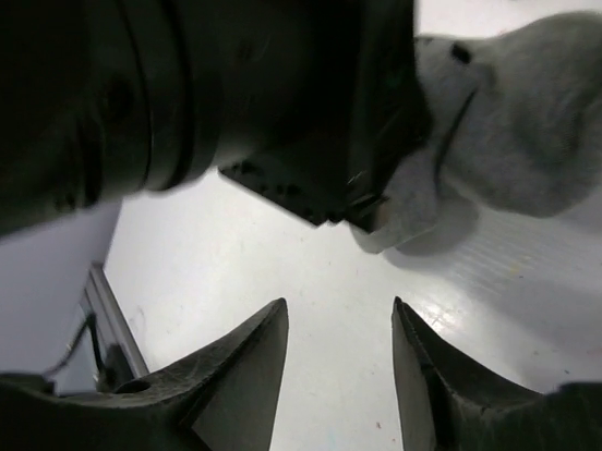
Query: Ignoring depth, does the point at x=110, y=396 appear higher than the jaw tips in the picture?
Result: No.
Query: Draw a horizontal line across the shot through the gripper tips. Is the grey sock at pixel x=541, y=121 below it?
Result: No.
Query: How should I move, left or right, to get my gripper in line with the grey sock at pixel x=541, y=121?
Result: The answer is right.
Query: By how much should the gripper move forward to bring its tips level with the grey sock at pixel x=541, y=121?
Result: The grey sock at pixel x=541, y=121 is 6.5 cm ahead.
